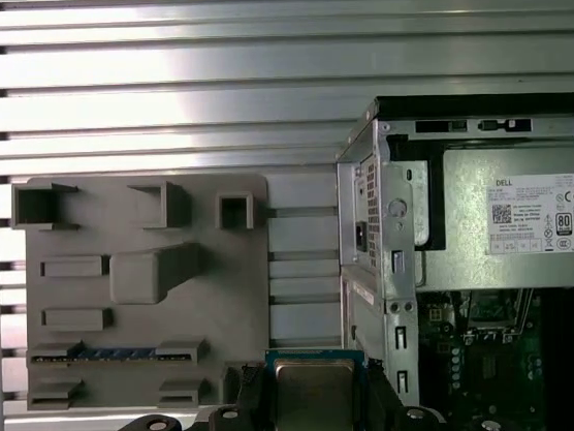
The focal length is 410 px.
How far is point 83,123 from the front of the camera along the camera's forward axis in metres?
0.375

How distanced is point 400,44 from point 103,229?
31.8 cm

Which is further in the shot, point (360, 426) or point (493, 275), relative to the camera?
point (493, 275)

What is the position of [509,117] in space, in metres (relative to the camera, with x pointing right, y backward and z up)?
(0.114, -0.208, 0.050)

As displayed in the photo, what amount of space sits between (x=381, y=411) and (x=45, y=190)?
13.30 inches

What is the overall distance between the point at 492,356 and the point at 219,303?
247 mm

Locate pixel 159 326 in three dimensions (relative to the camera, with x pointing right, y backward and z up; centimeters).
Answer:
(-11.4, -36.4, -9.9)

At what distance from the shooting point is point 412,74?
0.376m

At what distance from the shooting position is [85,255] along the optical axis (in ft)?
1.193

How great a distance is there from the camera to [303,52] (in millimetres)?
376

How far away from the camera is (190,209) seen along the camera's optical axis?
36.7 centimetres

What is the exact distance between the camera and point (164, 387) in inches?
13.71

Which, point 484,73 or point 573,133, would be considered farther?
point 484,73

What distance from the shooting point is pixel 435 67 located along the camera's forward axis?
37.6cm

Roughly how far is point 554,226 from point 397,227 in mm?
90

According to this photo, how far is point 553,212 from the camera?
8.54 inches

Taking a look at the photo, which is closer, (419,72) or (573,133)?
(573,133)

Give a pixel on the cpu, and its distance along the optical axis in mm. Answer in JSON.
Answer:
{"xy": [315, 403], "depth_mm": 145}
